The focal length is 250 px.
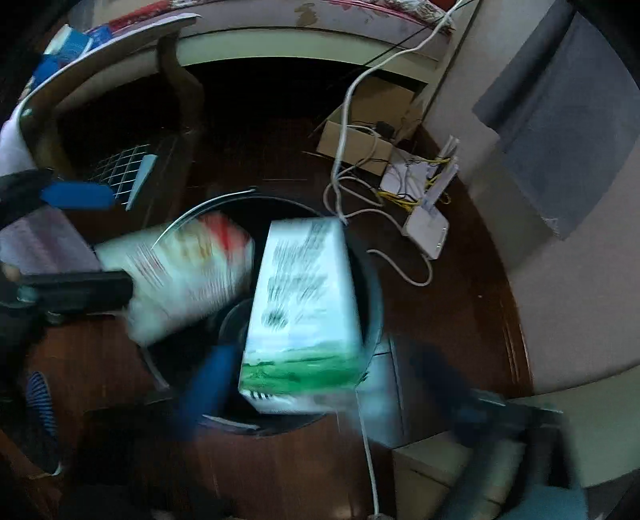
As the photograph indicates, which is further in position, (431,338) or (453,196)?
(453,196)

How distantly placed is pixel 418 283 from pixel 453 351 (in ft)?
0.58

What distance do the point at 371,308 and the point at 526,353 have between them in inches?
20.17

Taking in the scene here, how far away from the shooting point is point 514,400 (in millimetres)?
406

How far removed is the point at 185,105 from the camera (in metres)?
0.44

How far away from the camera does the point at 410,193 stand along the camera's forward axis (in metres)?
0.61

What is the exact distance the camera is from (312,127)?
0.72m

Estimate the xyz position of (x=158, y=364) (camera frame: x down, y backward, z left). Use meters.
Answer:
(0.076, -0.168, 0.142)

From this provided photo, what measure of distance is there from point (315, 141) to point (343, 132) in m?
0.42

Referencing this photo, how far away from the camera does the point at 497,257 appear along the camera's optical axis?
0.53 metres

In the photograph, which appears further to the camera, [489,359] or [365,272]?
[489,359]

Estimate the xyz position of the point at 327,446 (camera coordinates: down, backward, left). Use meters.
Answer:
(0.305, -0.364, -0.007)

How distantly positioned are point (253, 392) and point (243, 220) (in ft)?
0.76

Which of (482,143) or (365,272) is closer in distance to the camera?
(365,272)

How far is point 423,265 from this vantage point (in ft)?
1.81

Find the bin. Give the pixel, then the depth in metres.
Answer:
[372, 280], 0.235 metres

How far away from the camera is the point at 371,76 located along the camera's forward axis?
1.986ft

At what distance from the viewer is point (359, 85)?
2.100ft
